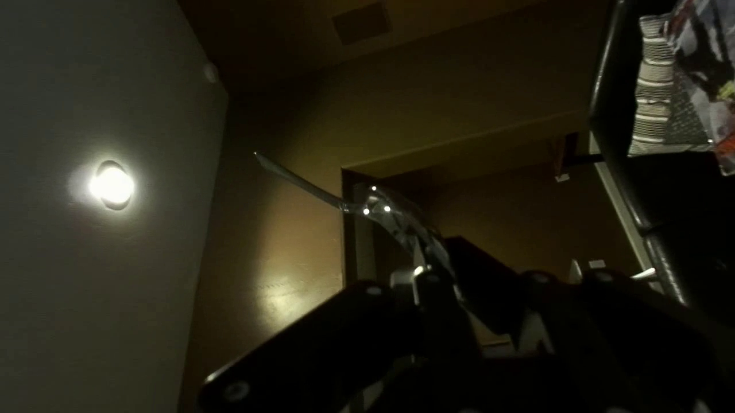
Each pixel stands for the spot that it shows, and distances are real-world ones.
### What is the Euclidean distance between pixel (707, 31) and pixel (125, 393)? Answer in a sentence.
From pixel (707, 31) to pixel (125, 393) it is 2.02 metres.

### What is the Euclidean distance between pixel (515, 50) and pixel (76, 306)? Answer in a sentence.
From pixel (515, 50) to pixel (76, 306) it is 2.16 metres.

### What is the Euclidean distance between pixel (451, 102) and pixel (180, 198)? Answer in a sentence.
From pixel (451, 102) to pixel (180, 198) it is 1.44 metres.

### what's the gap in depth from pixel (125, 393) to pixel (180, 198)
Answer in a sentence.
The front-to-back separation from pixel (125, 393) back to pixel (180, 198) is 0.45 metres.

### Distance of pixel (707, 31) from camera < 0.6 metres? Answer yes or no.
yes

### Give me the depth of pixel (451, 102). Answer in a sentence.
Pixel (451, 102) has a depth from the camera of 2.10 metres.

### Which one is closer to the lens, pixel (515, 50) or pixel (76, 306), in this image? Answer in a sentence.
The nearer to the camera, of pixel (515, 50) and pixel (76, 306), is pixel (76, 306).

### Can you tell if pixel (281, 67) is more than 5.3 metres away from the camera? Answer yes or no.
no

